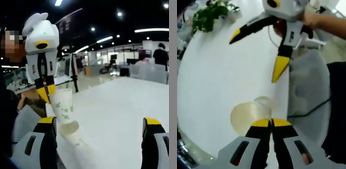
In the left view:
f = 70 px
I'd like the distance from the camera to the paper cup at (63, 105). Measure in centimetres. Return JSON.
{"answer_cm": 16.3}
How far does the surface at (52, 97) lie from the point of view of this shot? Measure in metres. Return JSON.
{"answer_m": 0.158}
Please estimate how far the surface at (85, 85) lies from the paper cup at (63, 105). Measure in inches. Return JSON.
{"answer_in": 143.2}
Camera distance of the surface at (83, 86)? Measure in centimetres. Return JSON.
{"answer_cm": 380.8}
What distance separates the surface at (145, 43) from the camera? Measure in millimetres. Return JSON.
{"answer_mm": 3077}
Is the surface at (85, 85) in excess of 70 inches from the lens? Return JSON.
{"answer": true}
